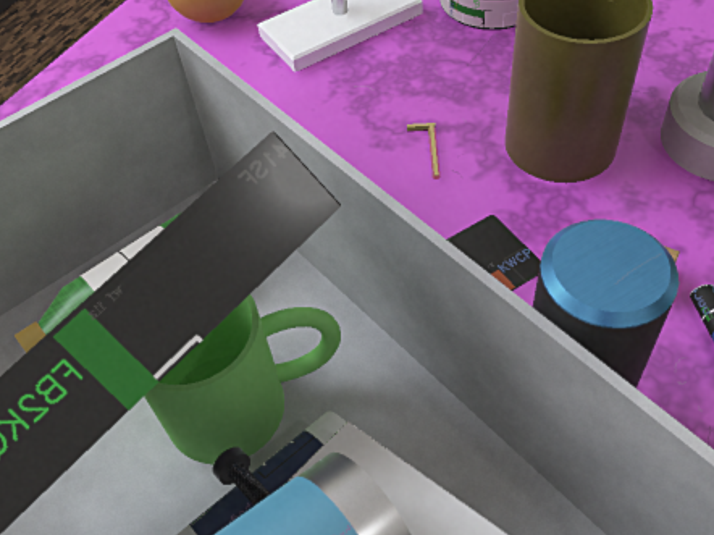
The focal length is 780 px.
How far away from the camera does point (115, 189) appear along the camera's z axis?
0.48m

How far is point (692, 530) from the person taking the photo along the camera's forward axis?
304mm

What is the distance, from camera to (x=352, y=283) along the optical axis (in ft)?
1.45

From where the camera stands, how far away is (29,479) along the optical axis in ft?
0.85

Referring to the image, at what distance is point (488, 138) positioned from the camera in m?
0.54

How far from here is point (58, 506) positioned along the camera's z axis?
399 mm

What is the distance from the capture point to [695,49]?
0.58 m

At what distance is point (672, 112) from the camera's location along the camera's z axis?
495 millimetres

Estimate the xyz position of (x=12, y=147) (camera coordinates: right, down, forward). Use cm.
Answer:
(-18.2, -6.3, 41.1)

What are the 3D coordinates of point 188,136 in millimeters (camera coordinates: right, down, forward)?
(-106, -83, 489)

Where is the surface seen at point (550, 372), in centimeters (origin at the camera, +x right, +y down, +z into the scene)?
(7.9, 4.3, 31.9)

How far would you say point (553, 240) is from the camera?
315 millimetres
